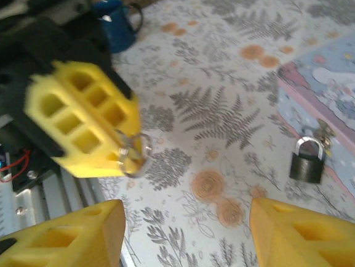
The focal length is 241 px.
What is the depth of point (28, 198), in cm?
33.8
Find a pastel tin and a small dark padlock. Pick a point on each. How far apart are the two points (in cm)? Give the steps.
Pastel tin: at (349, 89), depth: about 23.2 cm
Small dark padlock: at (307, 164), depth: about 24.6 cm
Offset across the image: about 8.4 cm
Depth offset = 24.6 - 23.2 = 1.4 cm
Straight-line distance = sqrt(offset across the image^2 + depth offset^2) = sqrt(8.4^2 + 1.4^2) = 8.5 cm
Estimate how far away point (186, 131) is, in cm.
34.6
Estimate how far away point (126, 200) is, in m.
0.30
